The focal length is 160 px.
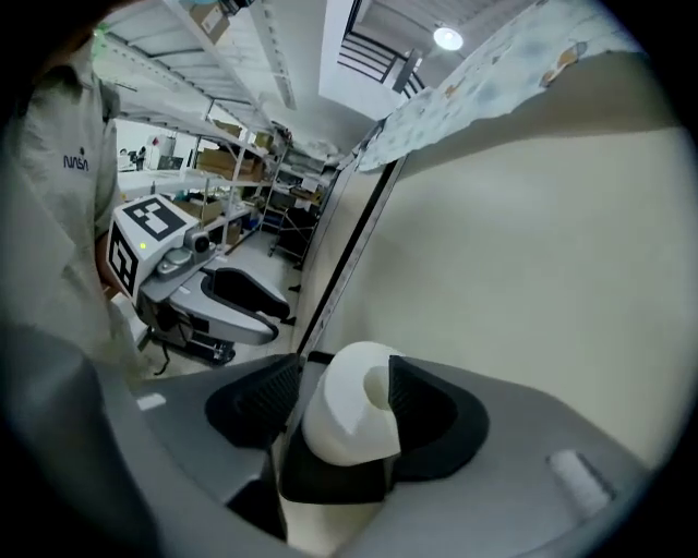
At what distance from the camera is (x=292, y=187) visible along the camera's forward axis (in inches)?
117.21

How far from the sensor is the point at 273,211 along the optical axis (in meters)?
3.147

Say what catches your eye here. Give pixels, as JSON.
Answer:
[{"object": "pale sleeve", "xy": [106, 164]}]

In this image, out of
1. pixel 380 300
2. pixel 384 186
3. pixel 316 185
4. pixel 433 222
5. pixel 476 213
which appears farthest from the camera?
pixel 316 185

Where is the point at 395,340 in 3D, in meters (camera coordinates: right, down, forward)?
(0.068, 0.090, 0.216)

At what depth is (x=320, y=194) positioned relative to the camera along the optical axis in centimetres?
310.8

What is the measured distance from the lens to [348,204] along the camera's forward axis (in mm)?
952

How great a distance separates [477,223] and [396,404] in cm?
18.3

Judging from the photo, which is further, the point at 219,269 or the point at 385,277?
the point at 385,277

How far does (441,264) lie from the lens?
18.5cm

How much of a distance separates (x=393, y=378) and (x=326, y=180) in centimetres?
352.7

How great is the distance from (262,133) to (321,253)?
217.1cm

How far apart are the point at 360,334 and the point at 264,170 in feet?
9.598

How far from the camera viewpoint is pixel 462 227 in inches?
6.49

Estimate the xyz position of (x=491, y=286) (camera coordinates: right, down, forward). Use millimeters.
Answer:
(120, 8, 110)

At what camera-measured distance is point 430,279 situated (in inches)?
7.66

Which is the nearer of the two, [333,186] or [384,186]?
[384,186]

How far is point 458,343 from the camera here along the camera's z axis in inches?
4.76
